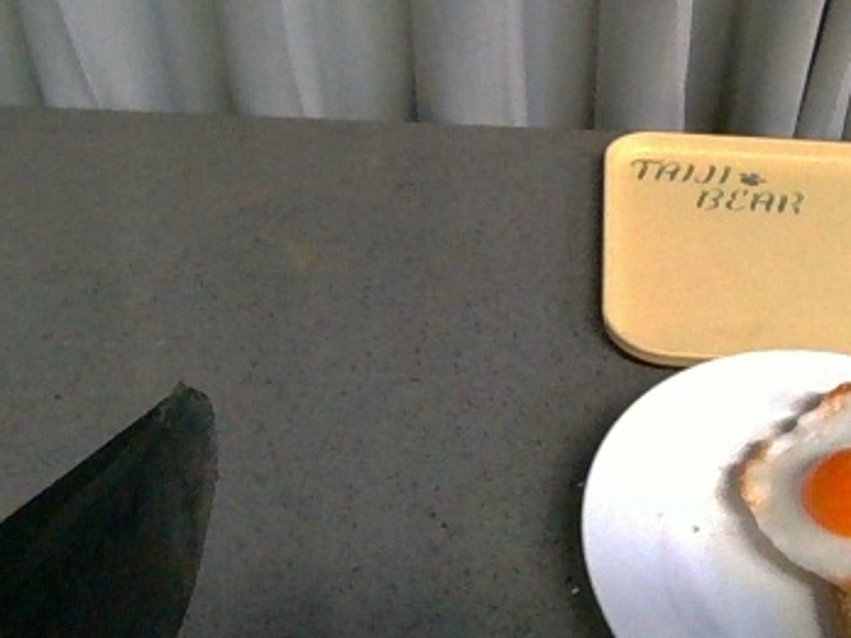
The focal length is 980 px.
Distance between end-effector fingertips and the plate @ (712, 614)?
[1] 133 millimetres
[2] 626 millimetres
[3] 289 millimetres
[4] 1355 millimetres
[3]
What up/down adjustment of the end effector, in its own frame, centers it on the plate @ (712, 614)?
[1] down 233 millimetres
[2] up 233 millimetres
[1]
